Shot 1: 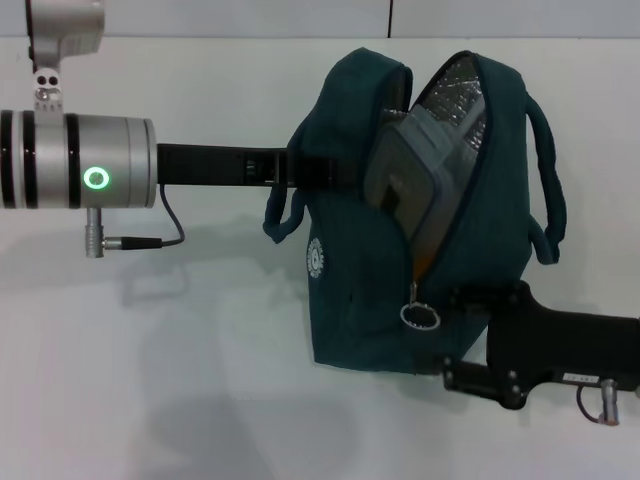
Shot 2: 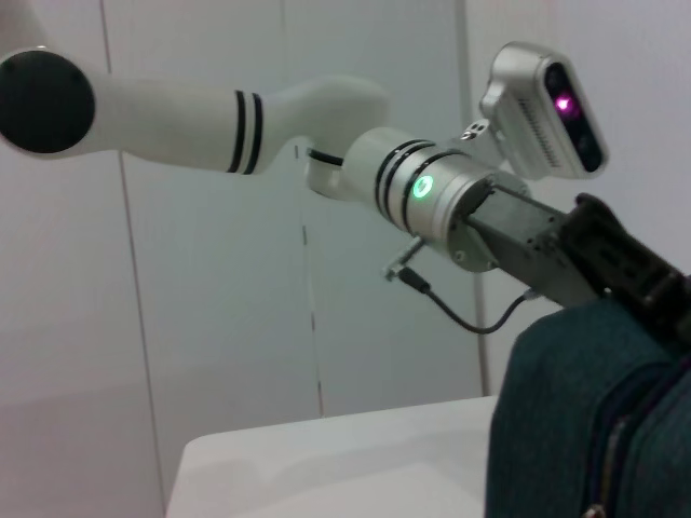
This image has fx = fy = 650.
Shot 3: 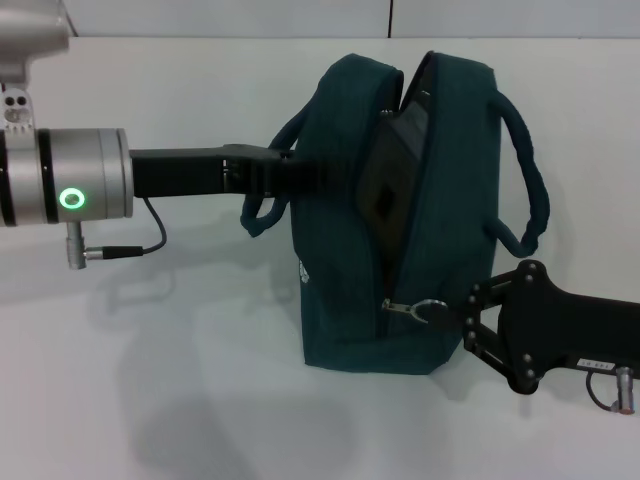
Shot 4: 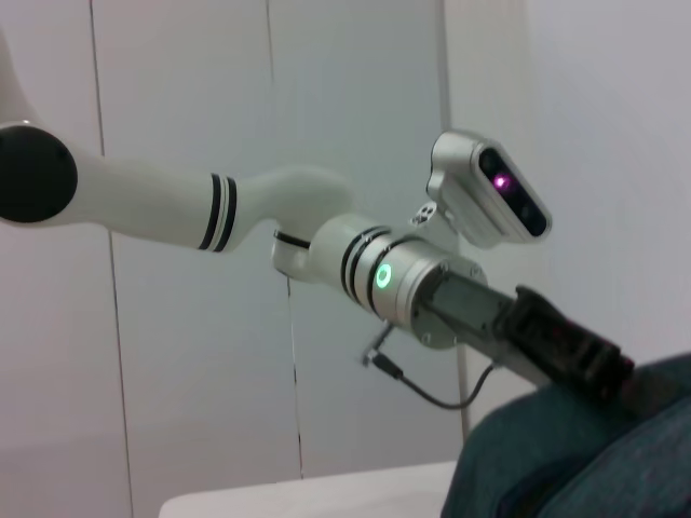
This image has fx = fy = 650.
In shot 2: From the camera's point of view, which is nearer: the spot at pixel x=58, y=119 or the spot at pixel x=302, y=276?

The spot at pixel x=58, y=119 and the spot at pixel x=302, y=276 differ in depth, and the closer of them is the spot at pixel x=58, y=119.

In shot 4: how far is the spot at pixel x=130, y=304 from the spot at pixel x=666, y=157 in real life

A string stretched from the spot at pixel x=666, y=157 to the spot at pixel x=130, y=304 would measure 1.07 m.

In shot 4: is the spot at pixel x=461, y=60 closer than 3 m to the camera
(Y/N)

Y.

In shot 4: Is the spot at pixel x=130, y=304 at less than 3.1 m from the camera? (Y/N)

Y.

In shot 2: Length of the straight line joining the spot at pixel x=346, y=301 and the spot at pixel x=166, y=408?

A straight line from the spot at pixel x=346, y=301 to the spot at pixel x=166, y=408 would be 0.45 m long.

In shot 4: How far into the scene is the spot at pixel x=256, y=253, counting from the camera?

The z-distance from the camera to the spot at pixel x=256, y=253 is 1.38 m.

